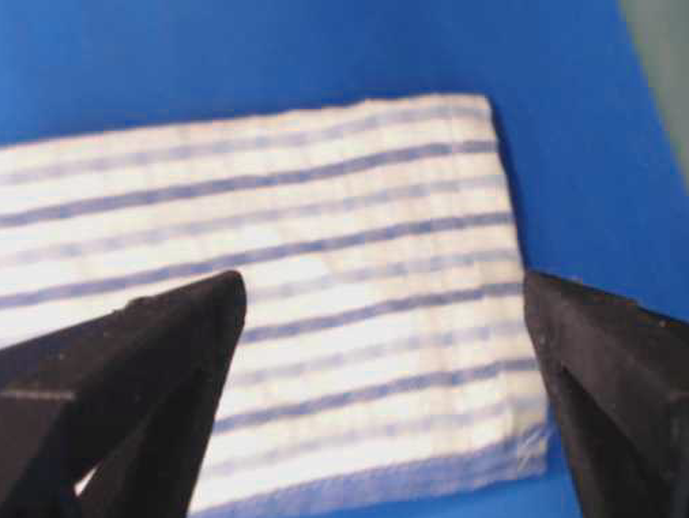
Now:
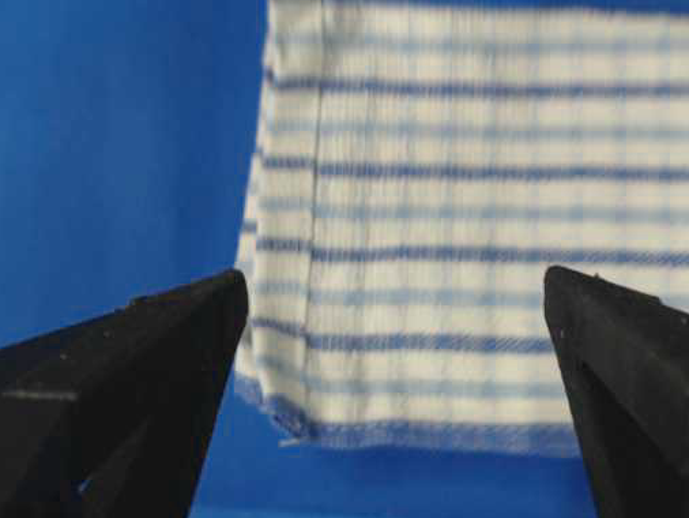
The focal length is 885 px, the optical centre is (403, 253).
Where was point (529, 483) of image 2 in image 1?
out of view
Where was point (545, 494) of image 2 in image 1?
out of view
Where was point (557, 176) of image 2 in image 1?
out of view
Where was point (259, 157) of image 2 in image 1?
out of view
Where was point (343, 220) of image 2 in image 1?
out of view
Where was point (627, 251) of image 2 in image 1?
out of view
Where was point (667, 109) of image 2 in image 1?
out of view
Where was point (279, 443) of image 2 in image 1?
out of view
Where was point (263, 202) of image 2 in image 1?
out of view
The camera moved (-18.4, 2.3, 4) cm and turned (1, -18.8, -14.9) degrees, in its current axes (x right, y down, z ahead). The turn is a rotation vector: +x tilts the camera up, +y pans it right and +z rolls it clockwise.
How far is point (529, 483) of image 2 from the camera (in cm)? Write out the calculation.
Same point in image 1: out of view, so can't triangulate
Estimated depth: about 25.0 cm
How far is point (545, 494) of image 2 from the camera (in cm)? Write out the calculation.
Same point in image 1: out of view, so can't triangulate
Estimated depth: about 24.9 cm
